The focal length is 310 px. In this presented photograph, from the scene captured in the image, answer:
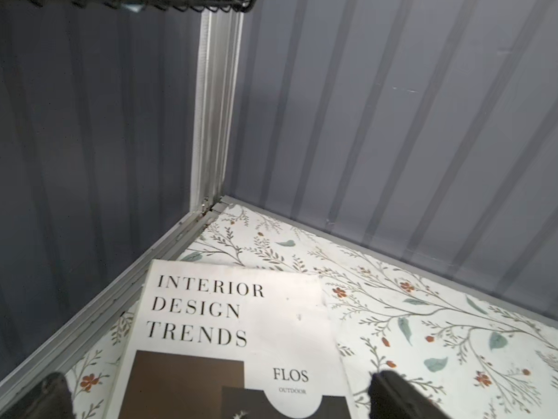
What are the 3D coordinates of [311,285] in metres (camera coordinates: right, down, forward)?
(0.029, 0.071, 0.321)

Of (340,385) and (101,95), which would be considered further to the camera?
(101,95)

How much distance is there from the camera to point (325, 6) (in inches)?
15.48

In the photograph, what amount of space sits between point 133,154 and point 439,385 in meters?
0.384

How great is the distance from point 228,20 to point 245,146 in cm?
17.0

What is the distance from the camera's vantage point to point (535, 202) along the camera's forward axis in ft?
1.389

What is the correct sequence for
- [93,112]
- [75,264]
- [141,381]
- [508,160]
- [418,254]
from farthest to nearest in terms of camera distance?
1. [418,254]
2. [508,160]
3. [75,264]
4. [93,112]
5. [141,381]

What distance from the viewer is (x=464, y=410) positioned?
30.9 centimetres

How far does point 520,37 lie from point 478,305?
27.6 centimetres

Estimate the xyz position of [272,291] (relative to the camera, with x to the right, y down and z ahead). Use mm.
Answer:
(-9, 75, 305)

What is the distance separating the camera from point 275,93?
454 mm

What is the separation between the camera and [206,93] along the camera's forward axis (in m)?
0.453

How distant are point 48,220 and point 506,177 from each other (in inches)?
19.73

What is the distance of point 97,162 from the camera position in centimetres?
29.2

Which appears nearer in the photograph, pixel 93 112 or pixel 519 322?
pixel 93 112

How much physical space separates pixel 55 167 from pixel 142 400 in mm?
197

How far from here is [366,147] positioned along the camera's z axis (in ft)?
1.479

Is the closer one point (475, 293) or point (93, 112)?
point (93, 112)

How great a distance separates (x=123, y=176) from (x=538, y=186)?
1.558ft

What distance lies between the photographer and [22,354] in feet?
0.853

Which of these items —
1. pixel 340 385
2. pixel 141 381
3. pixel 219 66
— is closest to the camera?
pixel 141 381

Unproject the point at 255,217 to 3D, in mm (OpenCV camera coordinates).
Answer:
(-40, 12, 474)

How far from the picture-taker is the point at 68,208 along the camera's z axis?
0.271 meters
